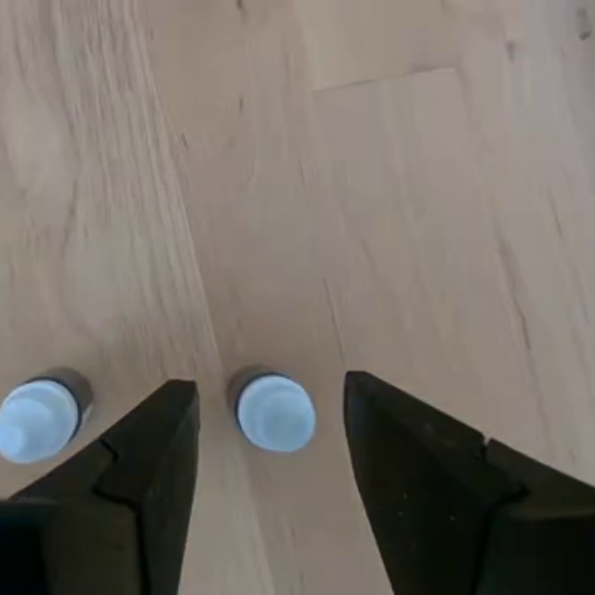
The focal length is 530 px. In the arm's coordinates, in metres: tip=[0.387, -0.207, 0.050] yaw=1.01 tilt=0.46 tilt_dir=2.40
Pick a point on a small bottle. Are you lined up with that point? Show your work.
Small bottle: pixel (43, 412)
Where the gripper would land: (269, 389)
Gap right in the image ≈ -0.048 m
Gap up in the image ≈ -0.005 m
Image right, in the arm's axes = (cos(yaw), sin(yaw)) = (cos(1.01), sin(1.01)) = (0.532, 0.847)
Image up, in the arm's axes = (-sin(yaw), cos(yaw)) = (-0.847, 0.532)
Move = gap right × image right + gap up × image up = -0.048 × (0.532, 0.847) + (-0.005) × (-0.847, 0.532) = (-0.021, -0.043) m
Goal = tip + move = (0.387, -0.207) + (-0.021, -0.043) = (0.366, -0.250) m
Length of the move = √((-0.021)² + (-0.043)²) = 0.048 m
Lined up (within 0.02 m)? 0.048 ≥ 0.02, so no
